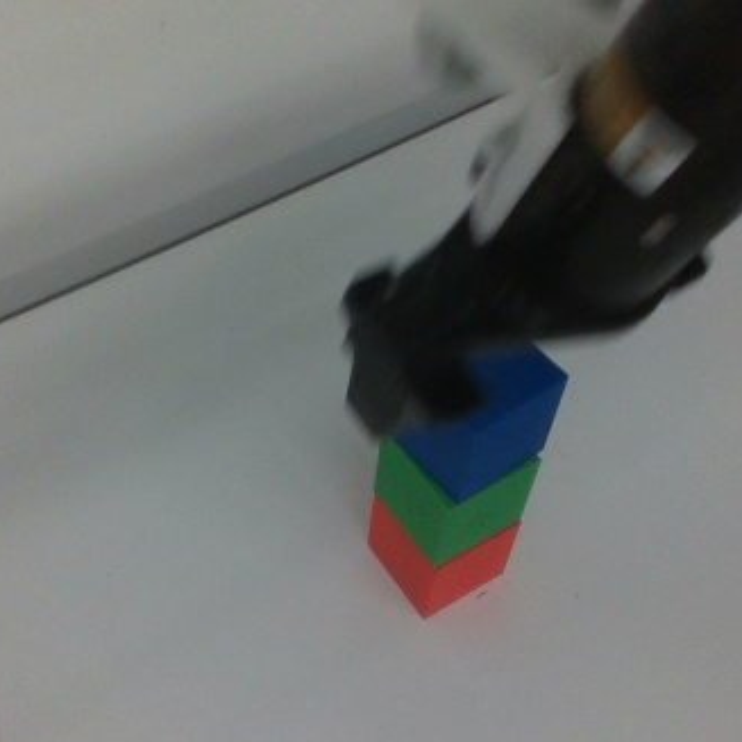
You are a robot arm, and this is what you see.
How far left or right of the fingertips is the blue cube at column 470, row 450, in centimeters?
Answer:
right by 4.5 cm
find the forward offset of the blue cube at column 470, row 450 from the fingertips along the gripper's pointing direction
I need it in centimeters.
Answer:
25.9 cm
From the jaws, how far left or right is the green cube at column 445, row 523, in centimeters?
Answer:
right by 4.0 cm
How much farther forward along the gripper's pointing direction is the green cube at column 445, row 523 than the fingertips, in centimeters?
Answer:
28.2 cm
